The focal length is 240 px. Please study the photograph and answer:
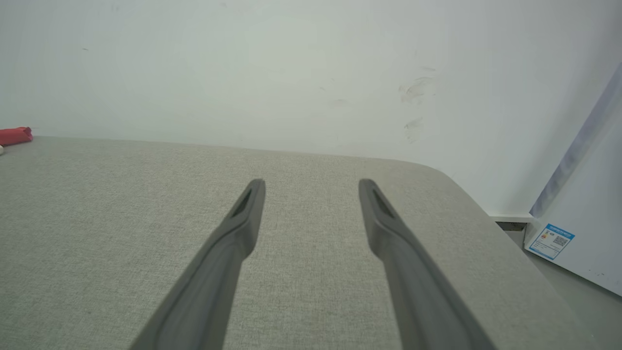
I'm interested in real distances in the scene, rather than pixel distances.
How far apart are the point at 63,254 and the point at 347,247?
0.287 meters

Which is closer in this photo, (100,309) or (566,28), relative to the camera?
(100,309)

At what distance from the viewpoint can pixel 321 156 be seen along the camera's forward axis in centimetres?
46.5

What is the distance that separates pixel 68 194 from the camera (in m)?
0.299

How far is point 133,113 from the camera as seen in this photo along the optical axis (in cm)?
63.8

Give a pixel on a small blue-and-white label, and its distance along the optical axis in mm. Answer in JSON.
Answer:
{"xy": [551, 242], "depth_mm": 657}

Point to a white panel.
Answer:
(593, 203)

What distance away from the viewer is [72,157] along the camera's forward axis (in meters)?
0.393

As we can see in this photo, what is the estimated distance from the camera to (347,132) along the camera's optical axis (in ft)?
2.166

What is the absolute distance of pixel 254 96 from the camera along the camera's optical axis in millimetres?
617

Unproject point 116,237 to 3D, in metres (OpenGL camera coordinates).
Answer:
(-0.205, -0.070, -0.246)

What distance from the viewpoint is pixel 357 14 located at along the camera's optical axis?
0.538m

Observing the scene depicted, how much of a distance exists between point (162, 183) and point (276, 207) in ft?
0.571

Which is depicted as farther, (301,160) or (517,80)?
(517,80)

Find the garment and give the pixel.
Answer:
(14,134)

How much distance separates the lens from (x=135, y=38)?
0.556m

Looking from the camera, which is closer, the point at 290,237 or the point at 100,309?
the point at 100,309

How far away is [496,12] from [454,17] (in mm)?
103

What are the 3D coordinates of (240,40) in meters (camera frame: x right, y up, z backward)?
(-0.163, 0.312, -0.560)

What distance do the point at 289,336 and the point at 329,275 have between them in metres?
0.066
